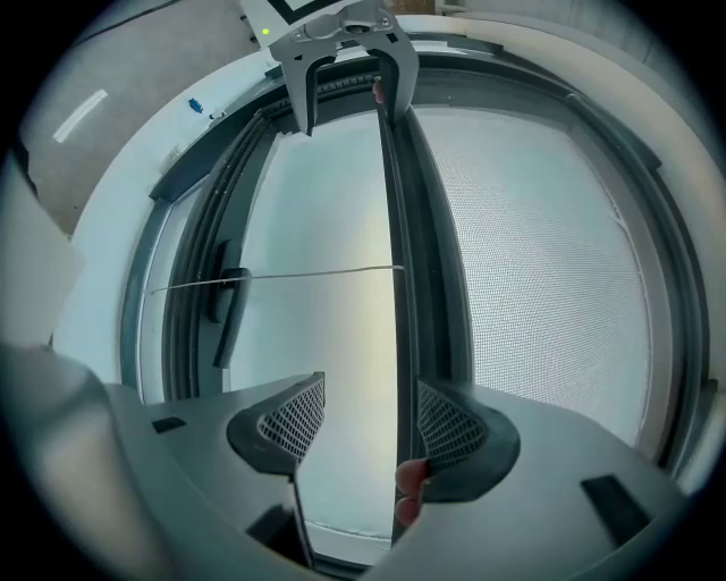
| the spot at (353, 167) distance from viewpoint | 23 cm |
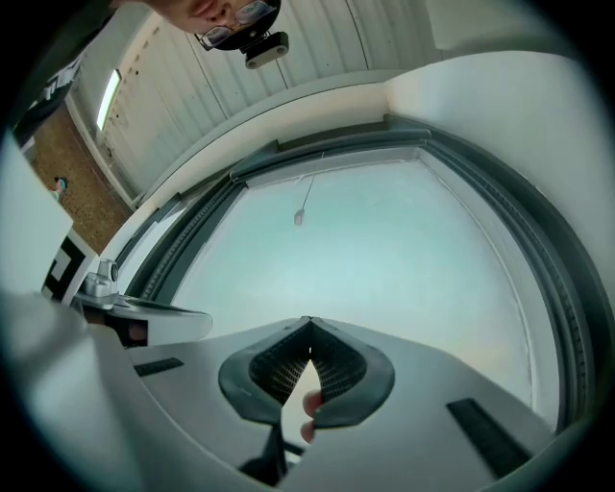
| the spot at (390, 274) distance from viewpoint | 20 cm |
